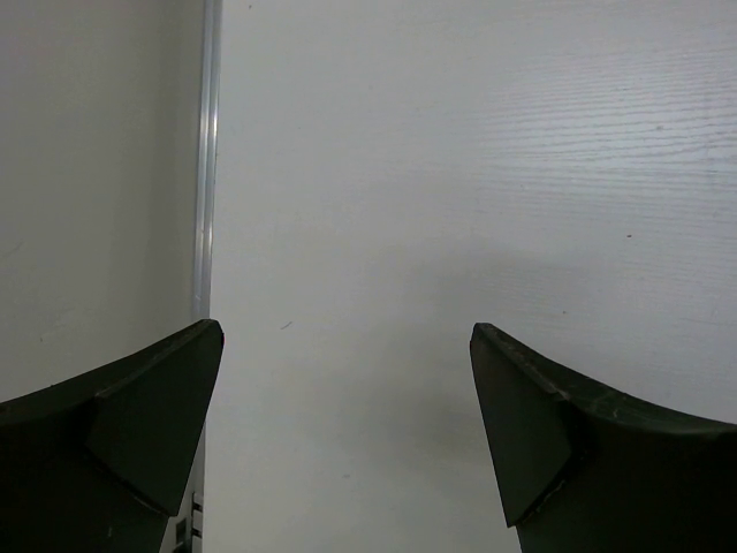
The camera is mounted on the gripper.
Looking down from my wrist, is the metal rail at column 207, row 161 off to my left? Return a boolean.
True

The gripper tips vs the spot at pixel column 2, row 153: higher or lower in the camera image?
Lower

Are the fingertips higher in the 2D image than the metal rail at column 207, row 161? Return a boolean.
False

